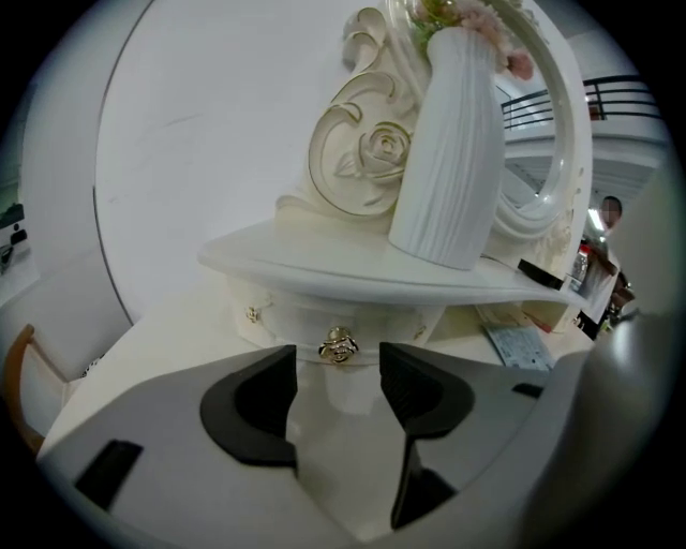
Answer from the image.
From the viewpoint, the surface at column 205, row 210 is farther than the surface at column 308, row 321 by approximately 0.092 meters.
The actual distance between the curved shelf at column 322, row 263 and the surface at column 360, row 310 is close to 0.034 meters.
The distance separating the surface at column 431, row 283 and the surface at column 205, row 210 is roughly 0.291 meters.
From the surface at column 480, row 208 to the surface at column 404, row 277 it is 0.087 meters.
